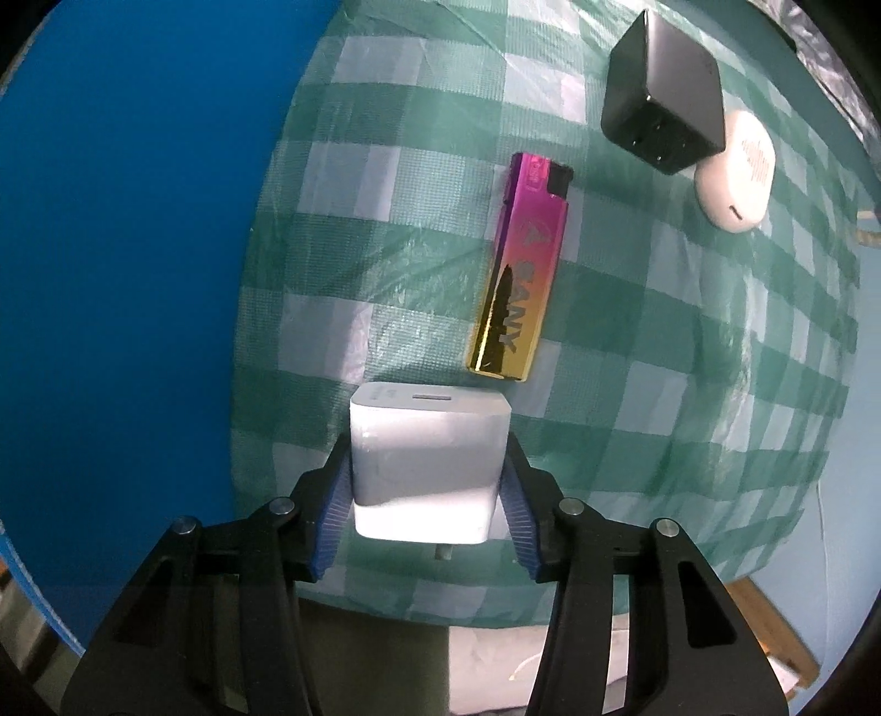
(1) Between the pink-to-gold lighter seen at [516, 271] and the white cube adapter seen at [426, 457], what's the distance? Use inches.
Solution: ~2.5 in
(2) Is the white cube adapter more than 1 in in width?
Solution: Yes
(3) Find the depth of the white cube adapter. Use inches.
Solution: ~3.9 in
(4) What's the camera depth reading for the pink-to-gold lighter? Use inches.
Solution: ~4.0 in
